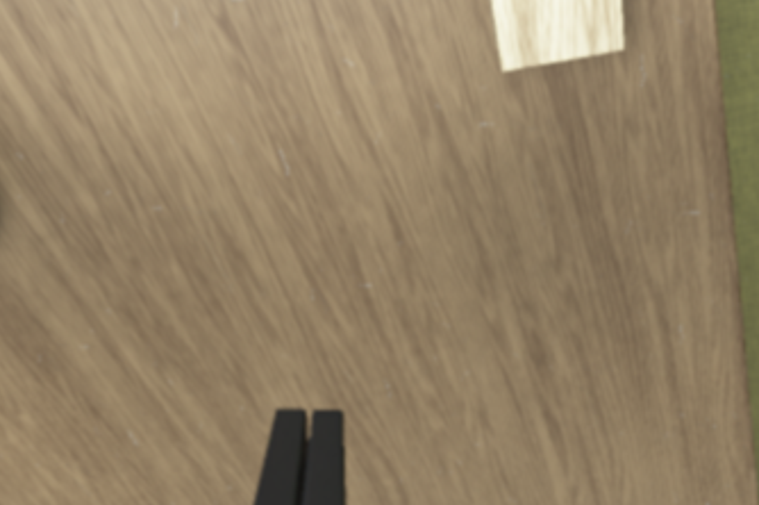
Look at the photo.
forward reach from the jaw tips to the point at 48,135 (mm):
306
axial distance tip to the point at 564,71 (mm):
303
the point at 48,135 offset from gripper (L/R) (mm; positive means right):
-173
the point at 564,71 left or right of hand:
right
